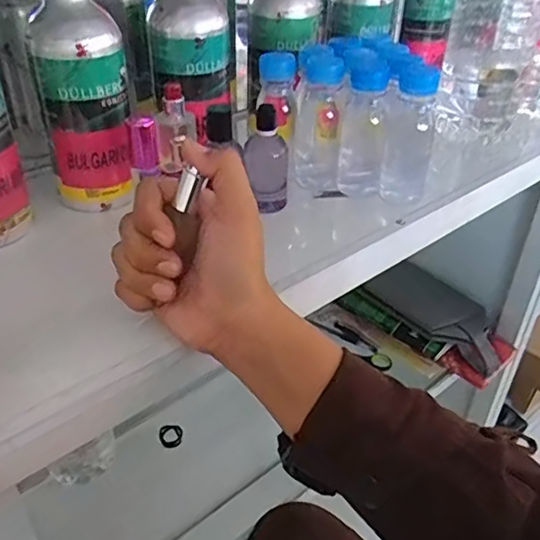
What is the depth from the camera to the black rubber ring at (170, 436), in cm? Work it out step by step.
Edges: (158, 436), (183, 436)
Physical size parallel to the image plane: about 3.2 cm
Size in pixels = 183 - 158 = 25 px
Focal length: about 560 px
Distance from the camera = focal length * physical size / size in pixels = 560 * 3.2 / 25 = 71.7 cm
